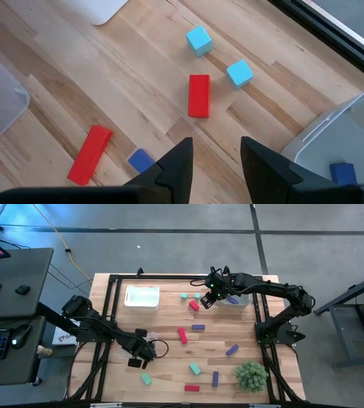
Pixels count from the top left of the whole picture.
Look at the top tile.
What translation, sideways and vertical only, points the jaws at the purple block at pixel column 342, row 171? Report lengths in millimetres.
right by 185, then down by 119
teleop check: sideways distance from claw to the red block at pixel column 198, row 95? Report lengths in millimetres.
left by 13
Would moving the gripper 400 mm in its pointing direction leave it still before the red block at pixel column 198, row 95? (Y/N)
N.
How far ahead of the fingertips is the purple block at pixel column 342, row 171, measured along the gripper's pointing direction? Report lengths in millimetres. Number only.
130
